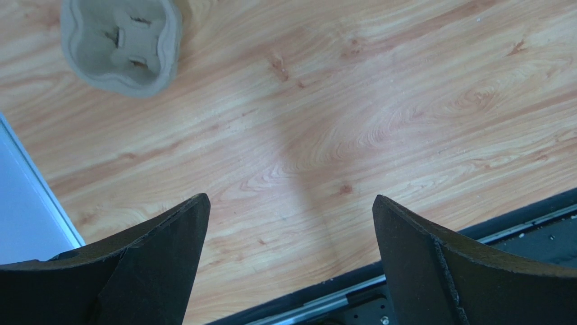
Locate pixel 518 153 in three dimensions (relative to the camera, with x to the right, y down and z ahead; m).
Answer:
(0.292, -0.015, 0.375)

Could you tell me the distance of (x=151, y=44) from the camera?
1.037ft

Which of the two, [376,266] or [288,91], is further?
[376,266]

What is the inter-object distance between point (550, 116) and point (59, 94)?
1.965 feet

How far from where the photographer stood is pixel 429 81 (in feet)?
1.148

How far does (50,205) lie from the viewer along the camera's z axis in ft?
1.216

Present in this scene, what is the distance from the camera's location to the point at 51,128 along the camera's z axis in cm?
34.9

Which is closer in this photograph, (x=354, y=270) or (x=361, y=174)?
(x=361, y=174)

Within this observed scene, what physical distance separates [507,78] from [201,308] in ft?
1.651

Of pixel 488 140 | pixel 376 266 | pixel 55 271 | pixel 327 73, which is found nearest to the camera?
pixel 55 271

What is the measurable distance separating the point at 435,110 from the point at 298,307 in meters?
0.324

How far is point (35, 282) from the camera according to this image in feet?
0.161

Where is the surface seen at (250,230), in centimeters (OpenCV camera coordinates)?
(-5.6, 8.6, 38.8)

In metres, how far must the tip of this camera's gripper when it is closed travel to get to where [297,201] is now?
0.233

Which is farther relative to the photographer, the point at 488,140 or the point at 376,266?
the point at 376,266

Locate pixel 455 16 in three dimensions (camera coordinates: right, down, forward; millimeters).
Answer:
(187, -171, 334)

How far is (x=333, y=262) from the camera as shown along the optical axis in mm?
403

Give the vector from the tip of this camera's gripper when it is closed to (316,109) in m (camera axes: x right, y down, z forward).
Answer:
(0.029, -0.086, 0.204)

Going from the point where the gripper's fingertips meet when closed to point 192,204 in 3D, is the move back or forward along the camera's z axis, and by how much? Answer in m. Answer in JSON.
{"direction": "back", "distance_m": 0.022}

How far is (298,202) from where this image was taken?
381 millimetres

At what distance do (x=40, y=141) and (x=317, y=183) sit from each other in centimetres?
34.3

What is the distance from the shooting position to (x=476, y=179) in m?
0.381

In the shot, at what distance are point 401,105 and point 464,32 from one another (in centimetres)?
10.8

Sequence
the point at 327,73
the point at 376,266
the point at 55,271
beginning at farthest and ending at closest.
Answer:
the point at 376,266 > the point at 327,73 > the point at 55,271

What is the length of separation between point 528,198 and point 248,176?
1.232 ft

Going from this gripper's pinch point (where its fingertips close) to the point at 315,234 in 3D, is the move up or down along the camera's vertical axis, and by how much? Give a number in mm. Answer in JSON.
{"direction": "down", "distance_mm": 73}

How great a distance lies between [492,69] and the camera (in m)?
0.349
